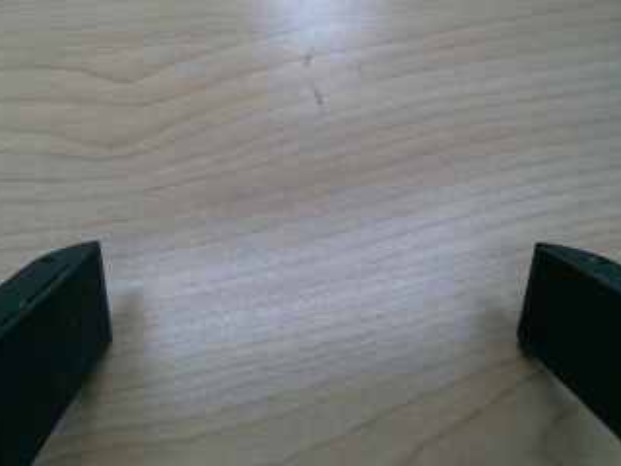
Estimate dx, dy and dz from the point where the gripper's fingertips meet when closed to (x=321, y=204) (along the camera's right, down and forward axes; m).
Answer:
(0.003, -0.015, 0.000)

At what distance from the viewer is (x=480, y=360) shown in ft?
0.325

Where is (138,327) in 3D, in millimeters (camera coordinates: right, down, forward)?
(-41, 22, 97)

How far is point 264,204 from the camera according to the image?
0.371 feet

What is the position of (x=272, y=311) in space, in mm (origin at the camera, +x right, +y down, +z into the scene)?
(-9, 19, 100)

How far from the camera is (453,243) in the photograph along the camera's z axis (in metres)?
0.112

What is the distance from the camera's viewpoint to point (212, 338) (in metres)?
0.097

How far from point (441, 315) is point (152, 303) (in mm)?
69

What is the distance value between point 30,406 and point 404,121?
11.5 centimetres

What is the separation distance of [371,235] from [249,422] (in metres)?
0.054

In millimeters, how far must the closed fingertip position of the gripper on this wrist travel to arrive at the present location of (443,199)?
40

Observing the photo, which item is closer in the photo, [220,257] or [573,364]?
[573,364]

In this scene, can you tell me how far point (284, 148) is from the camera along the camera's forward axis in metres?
0.122

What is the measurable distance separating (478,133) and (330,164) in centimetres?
4.6

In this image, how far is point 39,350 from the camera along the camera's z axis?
0.060 meters

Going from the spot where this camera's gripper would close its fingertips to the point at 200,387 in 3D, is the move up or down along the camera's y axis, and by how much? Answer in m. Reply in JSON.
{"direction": "down", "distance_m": 0.027}

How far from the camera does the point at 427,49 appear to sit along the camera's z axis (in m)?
0.143

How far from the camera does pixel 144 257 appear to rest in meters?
0.104

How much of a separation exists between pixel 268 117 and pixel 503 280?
0.257 feet

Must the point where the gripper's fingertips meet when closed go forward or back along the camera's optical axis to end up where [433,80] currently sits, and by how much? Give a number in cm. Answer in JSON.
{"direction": "forward", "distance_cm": 2.3}

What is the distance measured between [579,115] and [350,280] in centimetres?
9.0

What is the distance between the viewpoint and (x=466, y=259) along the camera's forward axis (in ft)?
0.361

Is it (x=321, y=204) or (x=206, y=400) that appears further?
(x=321, y=204)

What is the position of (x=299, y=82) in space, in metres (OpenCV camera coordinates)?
(-0.004, -0.048, 0.133)

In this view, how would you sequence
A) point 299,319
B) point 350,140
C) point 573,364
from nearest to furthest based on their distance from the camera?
point 573,364, point 299,319, point 350,140

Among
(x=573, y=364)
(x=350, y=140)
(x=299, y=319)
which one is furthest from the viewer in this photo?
(x=350, y=140)

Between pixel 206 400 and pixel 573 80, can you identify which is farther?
pixel 573 80
